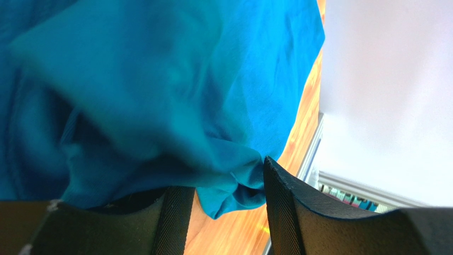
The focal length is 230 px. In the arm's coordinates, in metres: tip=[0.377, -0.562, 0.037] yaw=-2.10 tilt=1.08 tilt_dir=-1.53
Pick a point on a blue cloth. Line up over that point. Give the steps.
Blue cloth: at (178, 73)
Going straight down, the gripper lands at: (228, 159)
Offset right in the picture ≈ -0.031 m
Offset up in the picture ≈ 0.057 m
Picture right, in the arm's axes = (cos(yaw), sin(yaw)) = (cos(-2.10), sin(-2.10)) = (-0.505, -0.863)
Picture up, in the arm's axes = (-sin(yaw), cos(yaw)) = (0.863, -0.505)
Move = offset right × picture right + offset up × picture up = -0.031 × (-0.505, -0.863) + 0.057 × (0.863, -0.505) = (0.065, -0.002) m
New position = tip + move = (0.377, -0.562) + (0.065, -0.002) = (0.442, -0.564) m
Distance to move = √(0.065² + (-0.002)²) = 0.065 m
Lined up before moving (within 0.02 m)? 0.065 ≥ 0.02, so no
